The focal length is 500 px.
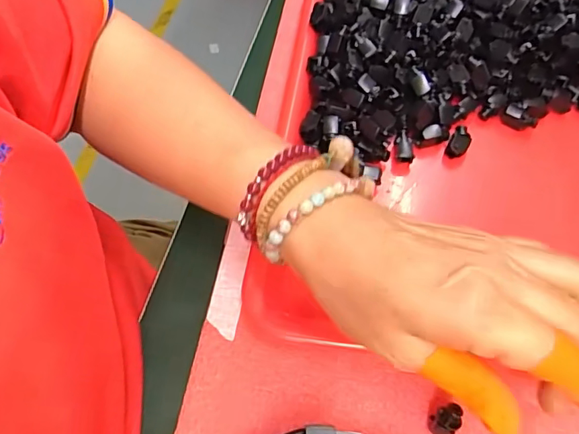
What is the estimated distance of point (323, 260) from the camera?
20.8 centimetres

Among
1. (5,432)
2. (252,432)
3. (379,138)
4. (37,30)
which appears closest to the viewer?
(5,432)

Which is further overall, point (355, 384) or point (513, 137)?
point (513, 137)

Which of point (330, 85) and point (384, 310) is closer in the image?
point (384, 310)

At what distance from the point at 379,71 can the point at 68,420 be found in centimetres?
28.6

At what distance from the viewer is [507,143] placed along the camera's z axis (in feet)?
1.18

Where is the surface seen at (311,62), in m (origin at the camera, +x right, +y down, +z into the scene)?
(0.016, -0.110, 0.356)

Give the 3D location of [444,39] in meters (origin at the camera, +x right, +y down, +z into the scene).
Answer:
(0.108, -0.124, 0.349)

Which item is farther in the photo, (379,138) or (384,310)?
(379,138)

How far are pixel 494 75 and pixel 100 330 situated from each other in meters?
0.31

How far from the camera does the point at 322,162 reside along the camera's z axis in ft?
0.78

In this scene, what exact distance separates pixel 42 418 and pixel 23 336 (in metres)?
0.04

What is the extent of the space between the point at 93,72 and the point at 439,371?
23.2 centimetres

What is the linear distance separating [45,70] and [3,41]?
29mm

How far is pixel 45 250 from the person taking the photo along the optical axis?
0.664 feet

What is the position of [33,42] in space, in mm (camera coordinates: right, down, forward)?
(-113, -77, 221)

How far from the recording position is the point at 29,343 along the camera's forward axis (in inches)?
7.50

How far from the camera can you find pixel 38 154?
0.668 feet

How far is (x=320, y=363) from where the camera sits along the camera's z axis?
28.8cm

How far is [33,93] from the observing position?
22.8 centimetres

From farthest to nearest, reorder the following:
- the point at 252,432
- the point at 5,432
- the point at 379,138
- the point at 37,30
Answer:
the point at 379,138
the point at 252,432
the point at 37,30
the point at 5,432

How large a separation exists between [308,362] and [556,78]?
0.27m

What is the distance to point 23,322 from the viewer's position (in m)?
0.19
